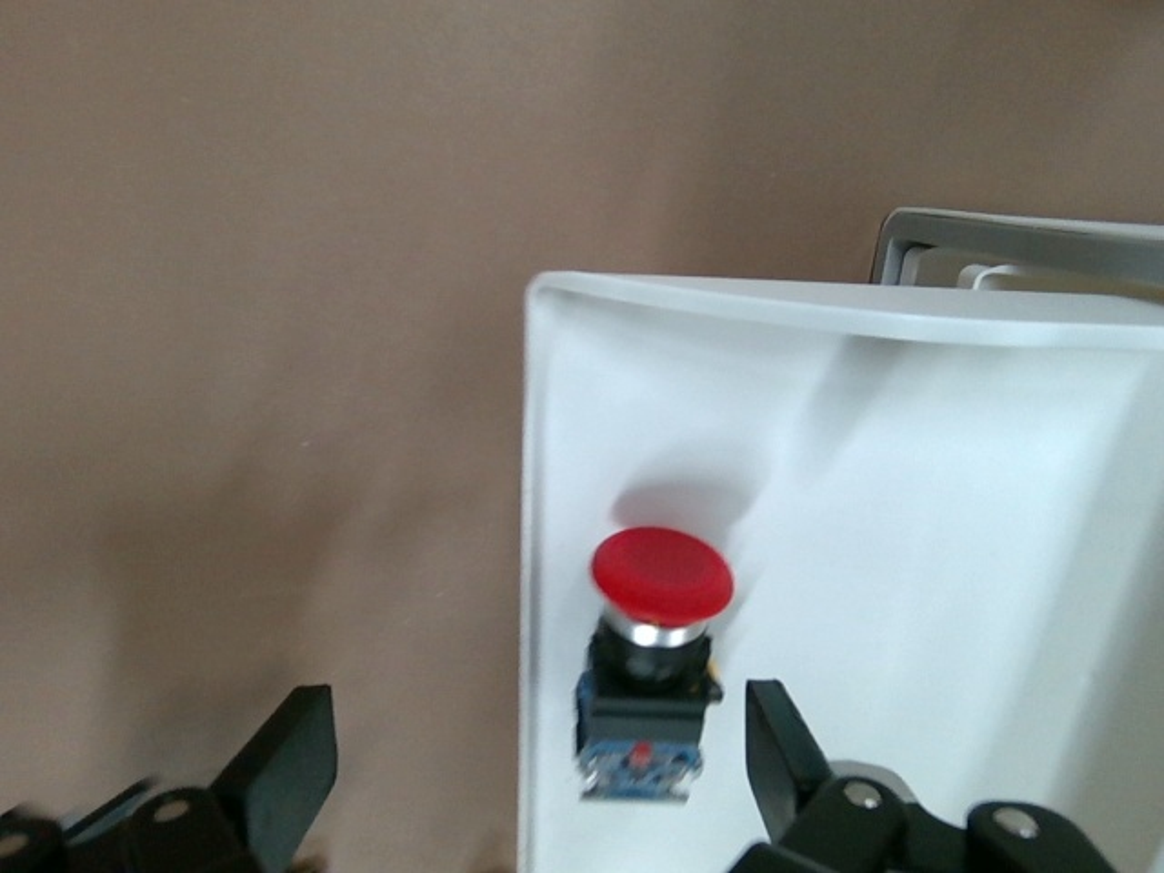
<question>Measured side to side, is the red-capped button seen at (x=661, y=573) larger than 7.5 centimeters?</question>
<answer>Nope.</answer>
